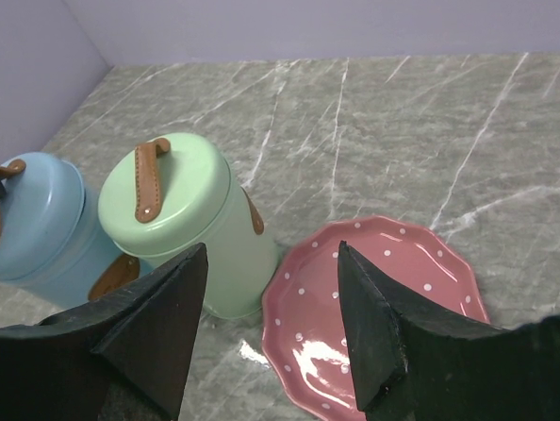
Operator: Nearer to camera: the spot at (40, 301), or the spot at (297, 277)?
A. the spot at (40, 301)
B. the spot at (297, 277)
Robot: B
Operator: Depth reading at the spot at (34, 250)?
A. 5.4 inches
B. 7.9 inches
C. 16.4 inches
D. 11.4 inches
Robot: D
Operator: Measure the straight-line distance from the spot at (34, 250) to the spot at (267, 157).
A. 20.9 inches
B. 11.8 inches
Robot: B
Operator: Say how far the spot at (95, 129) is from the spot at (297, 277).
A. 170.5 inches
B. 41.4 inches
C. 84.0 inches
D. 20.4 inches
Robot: D
